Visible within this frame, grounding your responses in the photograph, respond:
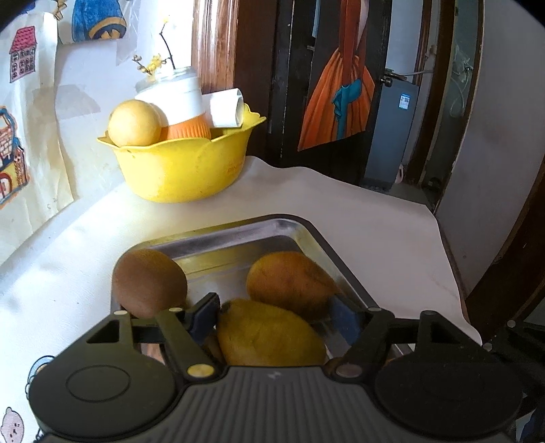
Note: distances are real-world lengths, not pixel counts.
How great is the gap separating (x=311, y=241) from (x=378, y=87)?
3.774ft

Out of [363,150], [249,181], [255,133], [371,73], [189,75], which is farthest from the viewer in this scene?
[363,150]

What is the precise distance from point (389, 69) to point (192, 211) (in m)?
1.835

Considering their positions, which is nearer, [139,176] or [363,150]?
[139,176]

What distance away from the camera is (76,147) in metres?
0.238

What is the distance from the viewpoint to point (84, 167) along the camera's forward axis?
0.262m

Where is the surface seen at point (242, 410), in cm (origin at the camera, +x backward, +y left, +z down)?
(-4.6, 0.7, 3.9)

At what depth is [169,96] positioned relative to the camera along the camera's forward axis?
226 millimetres

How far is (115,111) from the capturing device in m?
0.189

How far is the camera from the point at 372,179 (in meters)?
1.674

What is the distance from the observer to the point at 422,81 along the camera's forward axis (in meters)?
1.531

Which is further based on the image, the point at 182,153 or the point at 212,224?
the point at 212,224

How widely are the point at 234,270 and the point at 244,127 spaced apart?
208 millimetres

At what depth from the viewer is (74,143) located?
0.232m

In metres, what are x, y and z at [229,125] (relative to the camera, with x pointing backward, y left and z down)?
(-0.309, 0.060, -0.148)

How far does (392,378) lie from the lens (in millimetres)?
53

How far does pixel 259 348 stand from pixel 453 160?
1548mm

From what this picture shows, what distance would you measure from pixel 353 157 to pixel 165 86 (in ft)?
3.372

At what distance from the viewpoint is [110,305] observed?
169mm

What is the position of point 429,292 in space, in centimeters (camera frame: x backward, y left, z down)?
(-22.0, -15.8, 5.8)

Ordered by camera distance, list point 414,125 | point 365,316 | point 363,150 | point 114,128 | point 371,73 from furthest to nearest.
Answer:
point 414,125
point 363,150
point 371,73
point 114,128
point 365,316

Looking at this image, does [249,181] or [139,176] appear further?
[249,181]

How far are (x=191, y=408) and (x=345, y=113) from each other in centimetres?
98.0
